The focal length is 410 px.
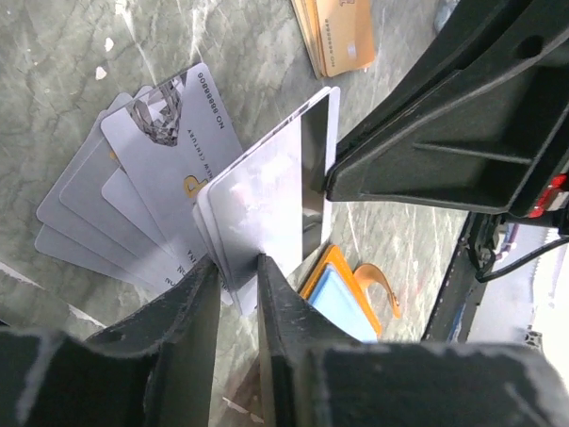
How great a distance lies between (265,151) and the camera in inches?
4.66

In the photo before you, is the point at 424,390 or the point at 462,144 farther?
the point at 462,144

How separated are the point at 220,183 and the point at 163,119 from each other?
0.058 meters

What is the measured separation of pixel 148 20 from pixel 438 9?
0.275 m

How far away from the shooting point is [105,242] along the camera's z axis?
14.3 cm

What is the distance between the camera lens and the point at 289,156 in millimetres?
128

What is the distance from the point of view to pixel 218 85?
0.176 m

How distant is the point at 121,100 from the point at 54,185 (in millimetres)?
38

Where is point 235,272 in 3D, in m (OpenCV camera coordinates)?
(-0.017, 0.021, 0.140)

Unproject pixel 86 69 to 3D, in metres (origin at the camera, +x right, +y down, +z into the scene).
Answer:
(-0.067, -0.049, 0.132)

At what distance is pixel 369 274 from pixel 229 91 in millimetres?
171

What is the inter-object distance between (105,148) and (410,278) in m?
0.291

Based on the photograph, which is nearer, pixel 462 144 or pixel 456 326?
pixel 462 144

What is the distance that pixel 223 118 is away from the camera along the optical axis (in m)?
0.176

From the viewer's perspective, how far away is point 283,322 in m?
0.083

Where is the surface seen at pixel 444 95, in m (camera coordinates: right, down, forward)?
(0.055, -0.041, 0.145)

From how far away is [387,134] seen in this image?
5.78 inches

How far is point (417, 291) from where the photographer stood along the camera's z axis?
0.379 metres

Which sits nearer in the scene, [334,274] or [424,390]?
[424,390]

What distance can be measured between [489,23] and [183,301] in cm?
14.4

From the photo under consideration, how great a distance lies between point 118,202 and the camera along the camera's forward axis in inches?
5.67

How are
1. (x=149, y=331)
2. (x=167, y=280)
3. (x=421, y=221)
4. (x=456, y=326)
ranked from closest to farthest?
1. (x=149, y=331)
2. (x=167, y=280)
3. (x=421, y=221)
4. (x=456, y=326)

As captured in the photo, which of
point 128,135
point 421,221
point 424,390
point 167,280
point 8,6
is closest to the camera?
point 424,390
